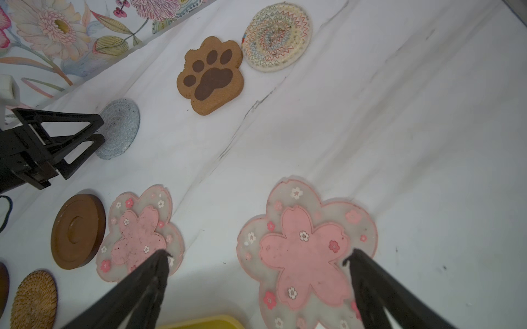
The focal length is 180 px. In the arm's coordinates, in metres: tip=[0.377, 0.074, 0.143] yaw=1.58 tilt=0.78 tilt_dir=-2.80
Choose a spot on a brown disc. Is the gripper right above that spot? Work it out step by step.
Brown disc: pixel (77, 230)
Going straight down, the gripper lands at: (288, 231)
Offset right in the image ≈ -0.349 m
Offset up in the image ≈ -0.009 m
Image right, in the arm's axes = (cos(yaw), sin(yaw)) = (cos(1.58), sin(1.58)) = (-0.009, 1.000)
Image up, in the arm's axes = (-sin(yaw), cos(yaw)) = (-1.000, -0.009)
Move = offset right * image right + offset up * image up = -0.349 * (-0.009, 1.000) + (-0.009) * (-1.000, -0.009) = (0.012, -0.349) m
Target = tip + move = (0.377, 0.074) + (0.012, -0.349) = (0.389, -0.275) m
Distance to move = sqrt(0.012^2 + (-0.349)^2) = 0.349 m
Lined up (within 0.02 m)? 0.349 >= 0.02, so no
